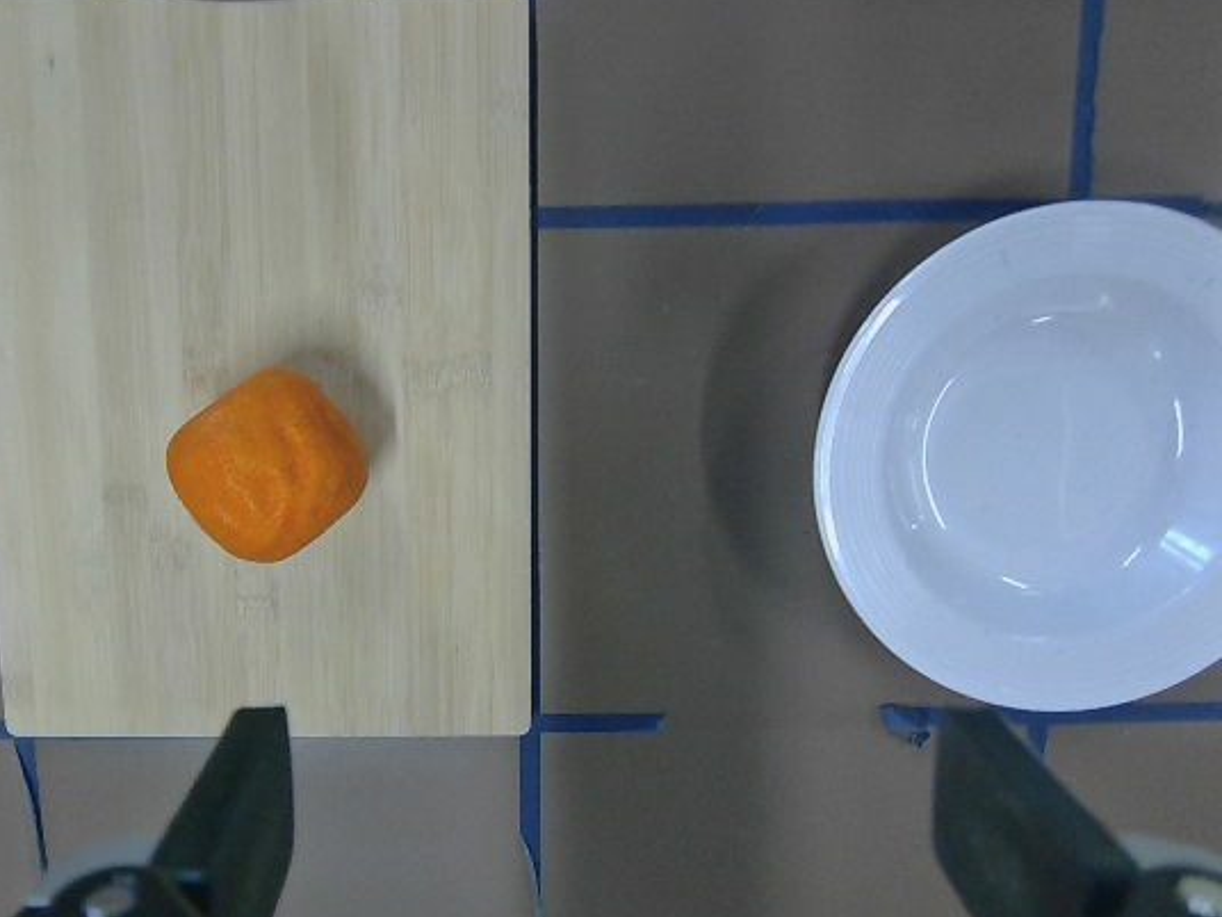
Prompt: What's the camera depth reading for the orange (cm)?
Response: 38

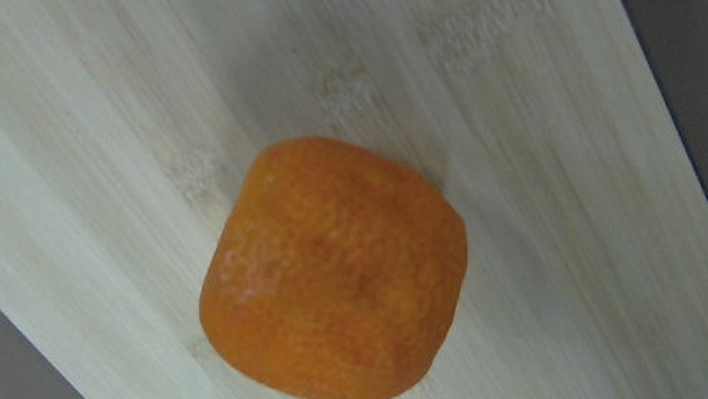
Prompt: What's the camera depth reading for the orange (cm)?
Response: 16

